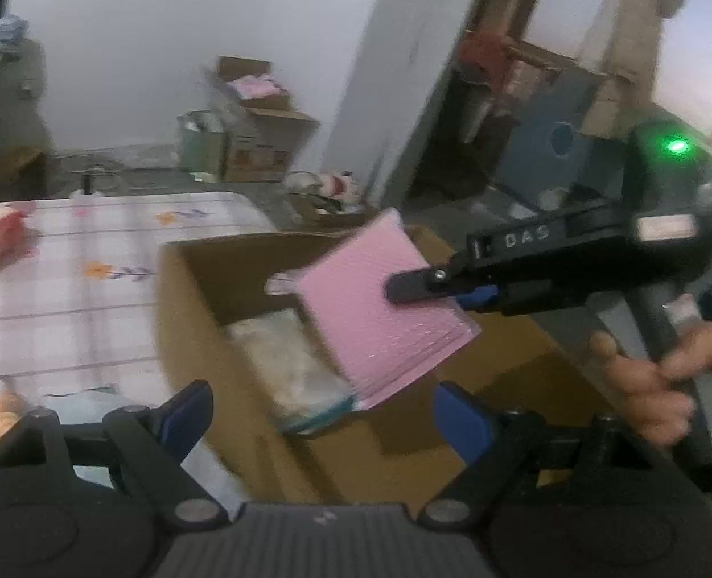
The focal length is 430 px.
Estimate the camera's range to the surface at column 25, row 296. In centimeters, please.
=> 31.9 cm
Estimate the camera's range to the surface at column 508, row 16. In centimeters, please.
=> 225.1 cm
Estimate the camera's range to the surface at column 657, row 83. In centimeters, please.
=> 162.5 cm
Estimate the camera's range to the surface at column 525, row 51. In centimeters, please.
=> 215.1 cm
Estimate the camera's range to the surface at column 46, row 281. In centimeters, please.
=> 34.5 cm
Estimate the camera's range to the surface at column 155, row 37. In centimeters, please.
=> 138.8 cm
